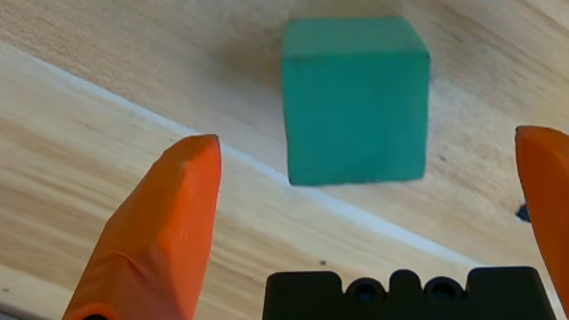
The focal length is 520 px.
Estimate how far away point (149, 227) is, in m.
0.102
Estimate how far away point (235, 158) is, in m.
0.194
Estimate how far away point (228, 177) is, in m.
0.198
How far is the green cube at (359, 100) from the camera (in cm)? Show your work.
Physical size: about 3.9 cm
Edge pixels: (284, 102), (427, 100)
Size in the image = sqrt((427 - 284)^2 + (102 - 100)^2) = 143 px
Depth = focal length * physical size / size in the image = 520 * 3.9 / 143 = 14.2 cm
